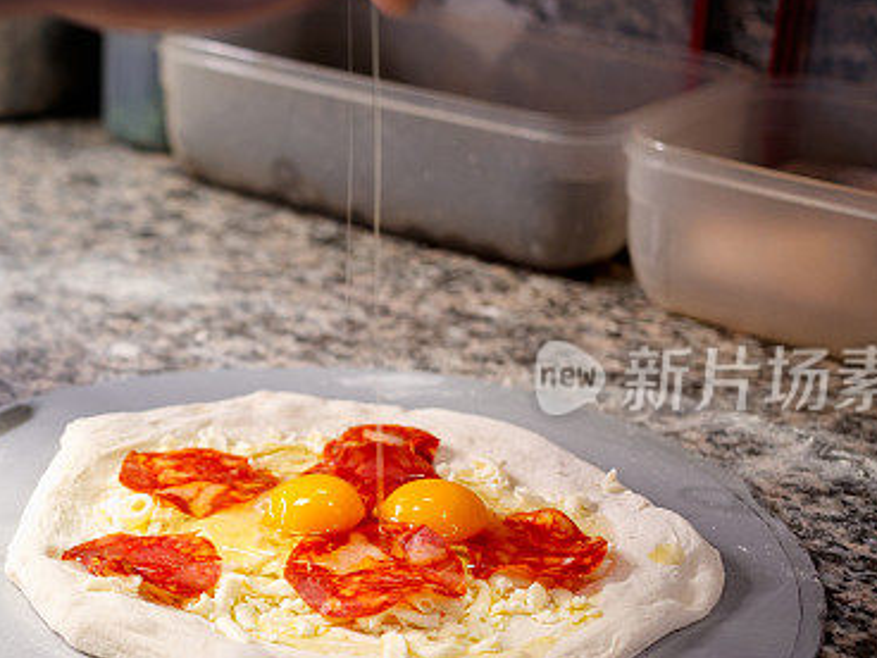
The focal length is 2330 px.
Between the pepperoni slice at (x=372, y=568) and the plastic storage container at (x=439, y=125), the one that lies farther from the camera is the plastic storage container.
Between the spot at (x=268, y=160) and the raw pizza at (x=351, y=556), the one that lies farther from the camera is the spot at (x=268, y=160).
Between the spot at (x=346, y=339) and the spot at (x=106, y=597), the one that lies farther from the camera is the spot at (x=346, y=339).
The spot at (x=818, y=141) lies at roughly 1191 mm from the camera.
